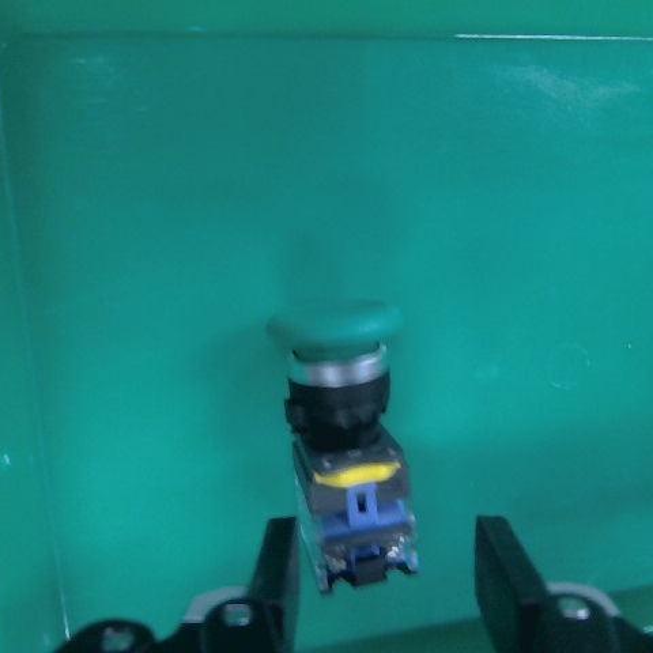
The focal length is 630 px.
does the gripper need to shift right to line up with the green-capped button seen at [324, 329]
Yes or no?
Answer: No
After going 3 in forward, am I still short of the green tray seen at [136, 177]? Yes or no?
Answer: No
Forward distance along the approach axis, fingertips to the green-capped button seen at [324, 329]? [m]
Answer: 0.028 m from the fingertips.
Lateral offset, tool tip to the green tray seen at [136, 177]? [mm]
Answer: From here, 72 mm to the left.
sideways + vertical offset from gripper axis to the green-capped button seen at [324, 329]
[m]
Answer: It's 0.017 m to the left and 0.056 m up.
